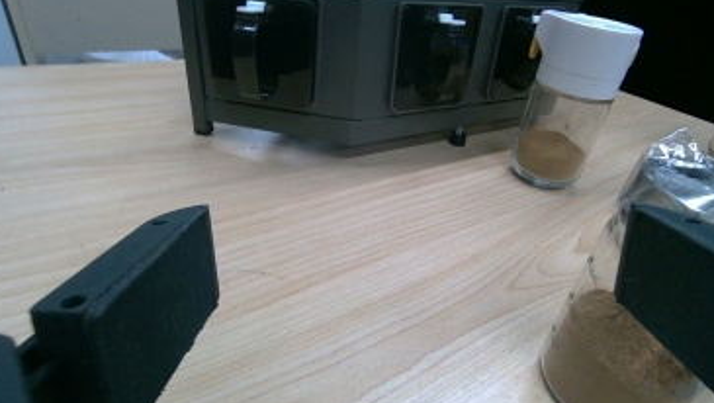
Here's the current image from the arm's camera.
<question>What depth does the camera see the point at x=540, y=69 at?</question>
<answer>Estimated at 33.1 centimeters.</answer>
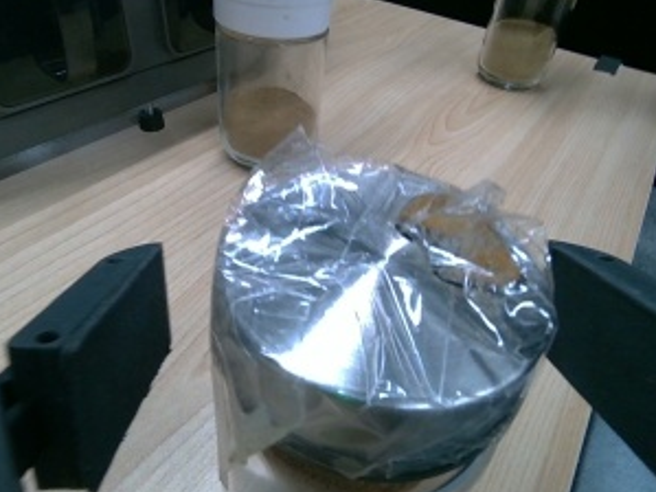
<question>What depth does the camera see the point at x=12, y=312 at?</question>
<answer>Estimated at 21.2 centimeters.</answer>
